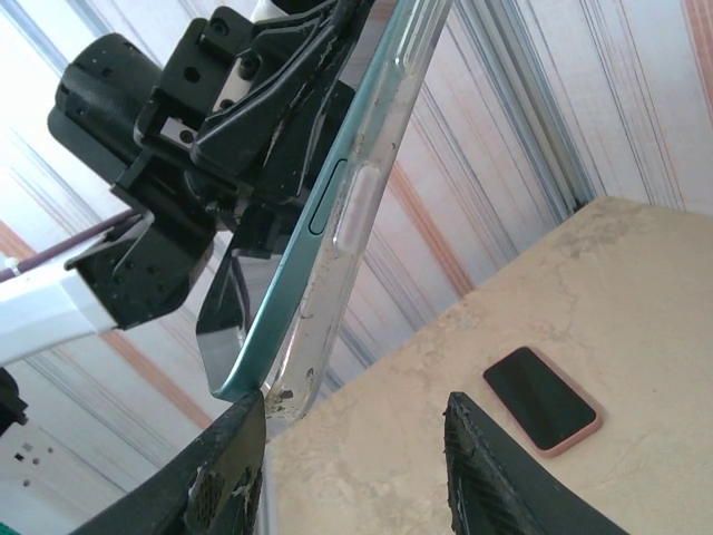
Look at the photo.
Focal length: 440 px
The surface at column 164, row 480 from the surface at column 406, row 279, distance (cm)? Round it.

~73 centimeters

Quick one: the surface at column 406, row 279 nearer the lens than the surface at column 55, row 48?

no

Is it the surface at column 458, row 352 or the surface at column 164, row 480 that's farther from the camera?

the surface at column 458, row 352

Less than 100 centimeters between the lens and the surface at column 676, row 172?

yes

